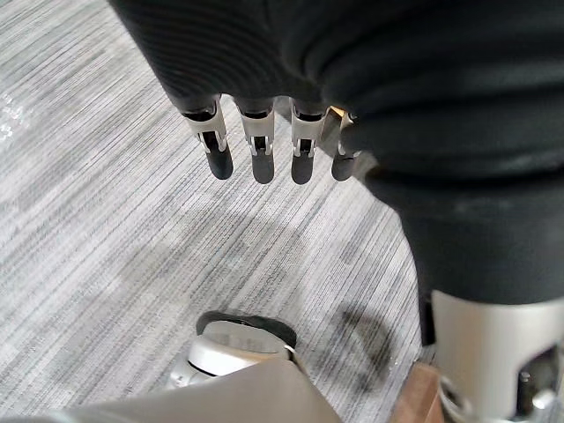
does pixel (37, 301) sit closer to the lens than pixel (301, 155) does
Options: No | Yes
No
What distance is pixel (294, 300) from the camera at?
Options: 54.2 cm | 102.9 cm | 195.1 cm
54.2 cm
the depth at pixel (367, 369)?
Options: 36.0 cm | 54.4 cm | 23.9 cm | 15.8 cm
54.4 cm
From where this photo was taken, how far away is pixel (137, 143)?
Options: 89.6 cm | 55.1 cm
55.1 cm
What distance separates pixel (348, 116) from the camera?
Options: 7.0 cm | 12.6 cm
7.0 cm
Tell me how far into the scene pixel (97, 258) sits, measured from the camera.
Options: 49.4 cm | 23.4 cm | 11.1 cm | 5.2 cm
49.4 cm
